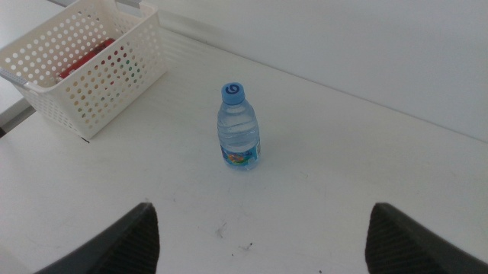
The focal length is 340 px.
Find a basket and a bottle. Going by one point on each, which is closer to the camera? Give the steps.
Basket: pixel (84, 101), depth ≈ 58.5 cm
Bottle: pixel (238, 128), depth ≈ 50.3 cm
Compare the depths: 50.3 < 58.5
Closer: bottle
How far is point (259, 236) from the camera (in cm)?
51.0
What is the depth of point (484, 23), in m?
0.47
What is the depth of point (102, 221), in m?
0.54
